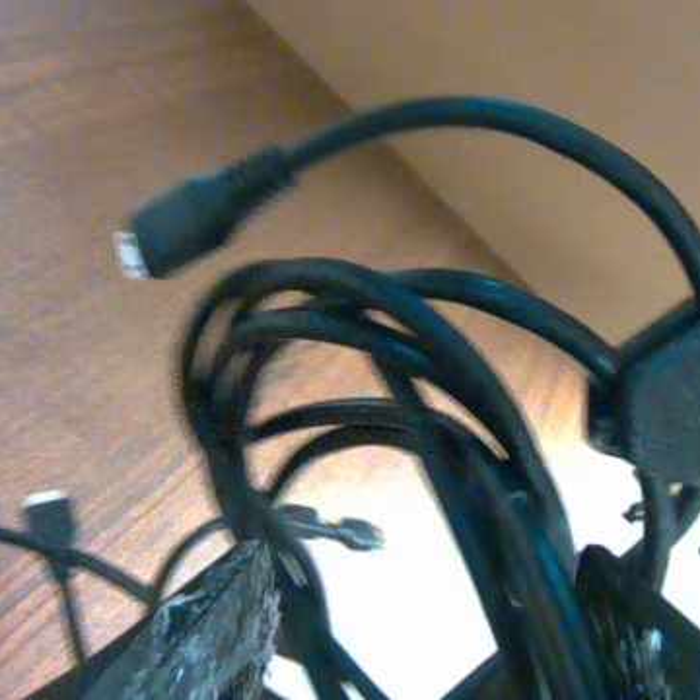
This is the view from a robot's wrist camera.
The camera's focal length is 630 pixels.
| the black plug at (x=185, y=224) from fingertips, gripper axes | Left 4.5cm; up 4.2cm; forward 4.4cm |
